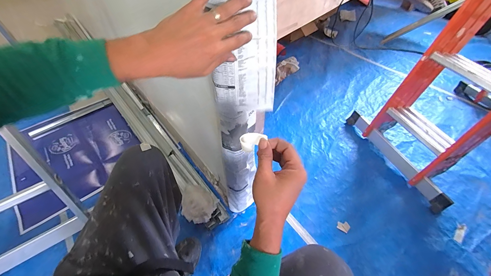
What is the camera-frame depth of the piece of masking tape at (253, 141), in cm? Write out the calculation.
Edge pixels: (239, 139), (267, 139)
Actual span across the line of sight ≈ 4.7 cm
Apparent span = 267 − 239 = 28 px
Focal length ≈ 230 px
Distance from the camera = focal length × actual span ÷ apparent span = 230 × 4.7 ÷ 28 = 38.6 cm
